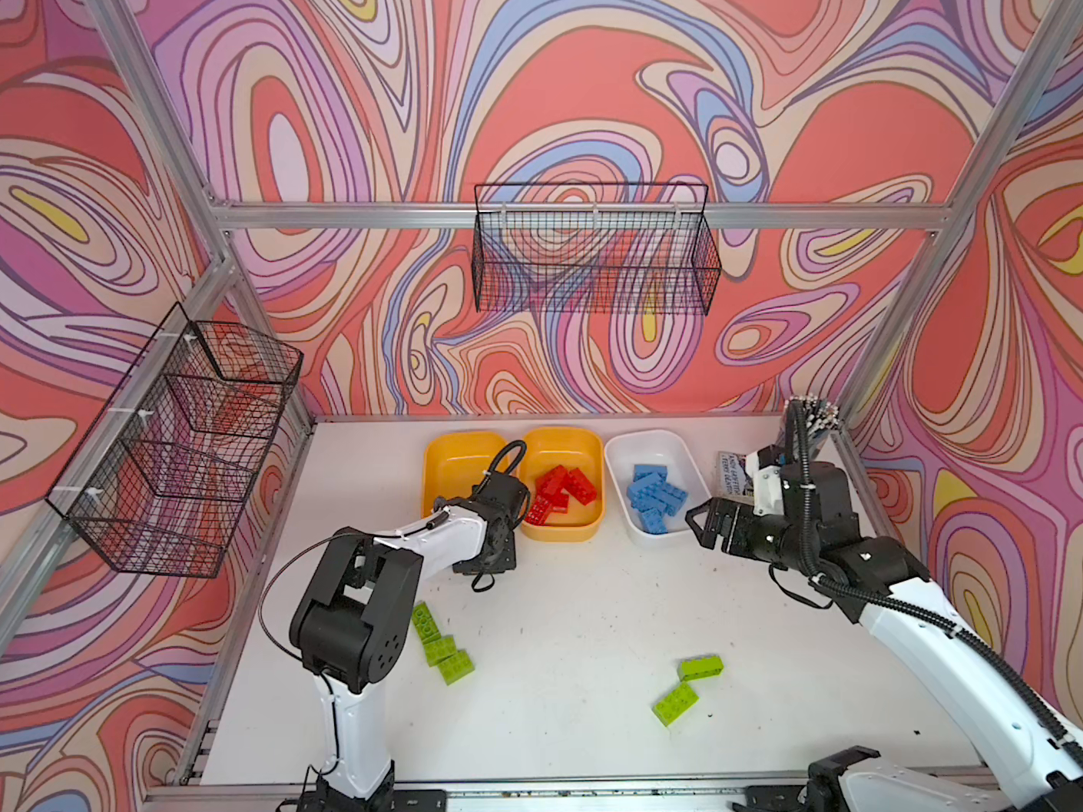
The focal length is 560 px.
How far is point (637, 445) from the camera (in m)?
1.11
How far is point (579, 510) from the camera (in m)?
1.08
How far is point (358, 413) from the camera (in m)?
1.28
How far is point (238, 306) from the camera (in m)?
1.03
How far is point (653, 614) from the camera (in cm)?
94.4
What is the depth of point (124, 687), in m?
0.74
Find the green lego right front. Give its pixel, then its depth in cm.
(673, 706), 83.3 cm
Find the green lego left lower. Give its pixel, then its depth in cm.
(458, 667), 86.8 cm
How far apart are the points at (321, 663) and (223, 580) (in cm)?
56.9
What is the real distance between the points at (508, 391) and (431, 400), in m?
0.17
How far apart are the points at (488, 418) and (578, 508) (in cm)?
34.1
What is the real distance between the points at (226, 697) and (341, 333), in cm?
68.1
